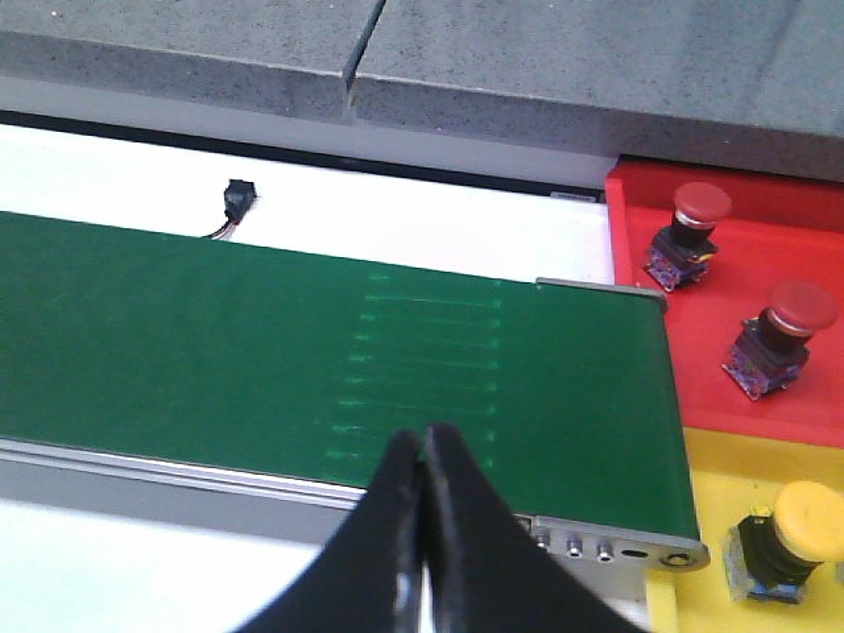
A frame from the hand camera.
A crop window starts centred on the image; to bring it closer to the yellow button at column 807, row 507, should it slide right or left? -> Right
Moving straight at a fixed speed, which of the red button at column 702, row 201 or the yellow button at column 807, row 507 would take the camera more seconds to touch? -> The red button
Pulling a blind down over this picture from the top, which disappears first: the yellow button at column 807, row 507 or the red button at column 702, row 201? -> The red button
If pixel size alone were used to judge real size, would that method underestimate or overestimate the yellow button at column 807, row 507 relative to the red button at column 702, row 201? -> Overestimate
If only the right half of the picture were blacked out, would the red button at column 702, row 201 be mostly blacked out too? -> Yes
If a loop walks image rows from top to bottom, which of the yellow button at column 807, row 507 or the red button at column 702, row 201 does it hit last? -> The yellow button
